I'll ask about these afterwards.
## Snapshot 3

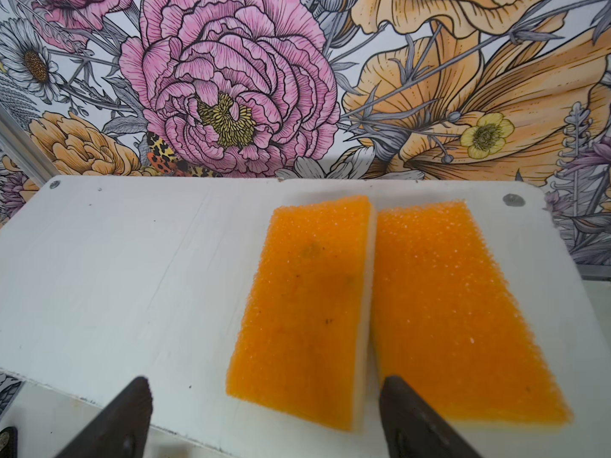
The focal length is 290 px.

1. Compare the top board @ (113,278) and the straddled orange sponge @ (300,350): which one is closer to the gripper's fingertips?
the straddled orange sponge
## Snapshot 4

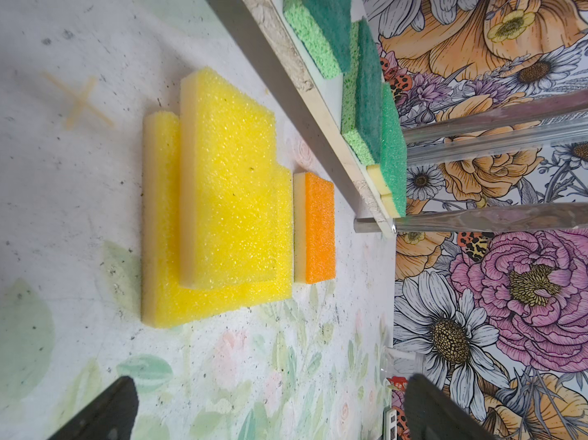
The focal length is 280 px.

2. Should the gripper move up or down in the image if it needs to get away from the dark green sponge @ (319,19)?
down
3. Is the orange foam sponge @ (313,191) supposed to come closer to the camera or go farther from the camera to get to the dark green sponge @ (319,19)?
closer
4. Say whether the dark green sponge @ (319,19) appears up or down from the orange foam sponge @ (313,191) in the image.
up
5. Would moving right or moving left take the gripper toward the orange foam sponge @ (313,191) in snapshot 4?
right
